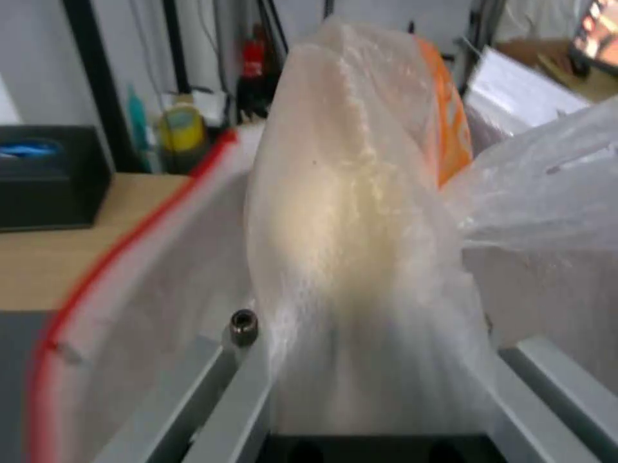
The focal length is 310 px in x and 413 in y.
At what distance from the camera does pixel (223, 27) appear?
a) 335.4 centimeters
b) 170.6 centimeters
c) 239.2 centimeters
b) 170.6 centimeters
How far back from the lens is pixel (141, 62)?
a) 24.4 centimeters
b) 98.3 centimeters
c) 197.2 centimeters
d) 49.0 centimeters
b) 98.3 centimeters
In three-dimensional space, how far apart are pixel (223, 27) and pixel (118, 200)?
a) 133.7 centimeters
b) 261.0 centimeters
a) 133.7 centimeters
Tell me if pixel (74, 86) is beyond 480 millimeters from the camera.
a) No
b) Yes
b) Yes
